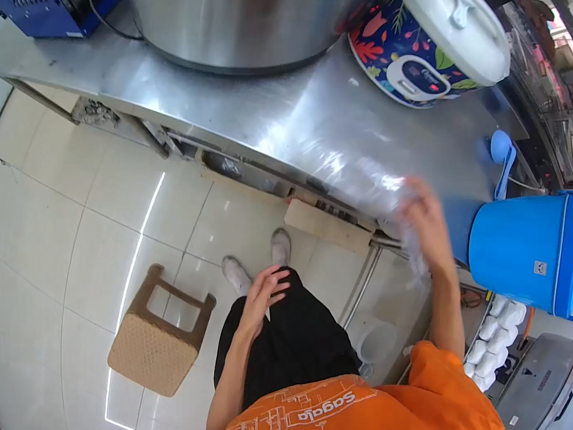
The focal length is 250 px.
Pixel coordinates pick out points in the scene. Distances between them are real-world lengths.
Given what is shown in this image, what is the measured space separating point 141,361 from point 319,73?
0.975 metres

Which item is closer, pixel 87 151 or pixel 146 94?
pixel 146 94

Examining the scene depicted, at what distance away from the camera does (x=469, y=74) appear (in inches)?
10.24

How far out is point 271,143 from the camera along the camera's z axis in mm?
381

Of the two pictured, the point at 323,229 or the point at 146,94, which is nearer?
the point at 146,94

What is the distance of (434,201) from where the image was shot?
288 millimetres

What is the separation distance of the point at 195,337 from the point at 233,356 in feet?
1.675

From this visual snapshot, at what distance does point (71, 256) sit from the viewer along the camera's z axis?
967 mm

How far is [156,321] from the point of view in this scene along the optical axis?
2.324 ft

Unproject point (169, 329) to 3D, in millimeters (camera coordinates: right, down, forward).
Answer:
(-390, 380, 720)

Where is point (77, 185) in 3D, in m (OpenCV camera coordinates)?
(-1.062, -0.171, 0.956)

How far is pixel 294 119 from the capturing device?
1.277 ft

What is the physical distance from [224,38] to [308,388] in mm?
529

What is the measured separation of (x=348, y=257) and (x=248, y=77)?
40.63 inches

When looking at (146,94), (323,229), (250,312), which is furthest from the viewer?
(323,229)

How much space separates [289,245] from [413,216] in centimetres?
95.3

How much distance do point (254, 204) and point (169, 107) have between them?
959mm

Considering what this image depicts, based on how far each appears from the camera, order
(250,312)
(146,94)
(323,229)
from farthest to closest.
(323,229) > (250,312) > (146,94)

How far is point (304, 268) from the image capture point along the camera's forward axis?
1.262 metres

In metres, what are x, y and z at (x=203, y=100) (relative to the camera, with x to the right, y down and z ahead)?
(-0.124, -0.176, 0.343)

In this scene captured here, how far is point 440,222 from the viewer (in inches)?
11.08

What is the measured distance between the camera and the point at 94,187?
3.373 ft
